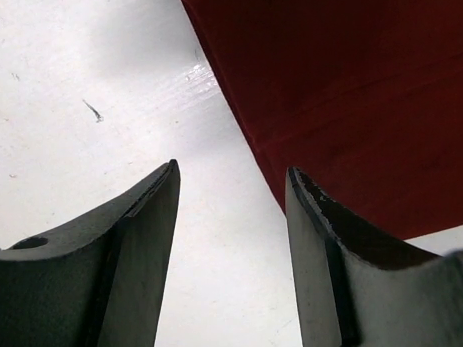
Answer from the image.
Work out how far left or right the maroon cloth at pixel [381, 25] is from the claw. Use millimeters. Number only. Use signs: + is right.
65
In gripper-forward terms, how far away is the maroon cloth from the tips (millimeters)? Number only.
67
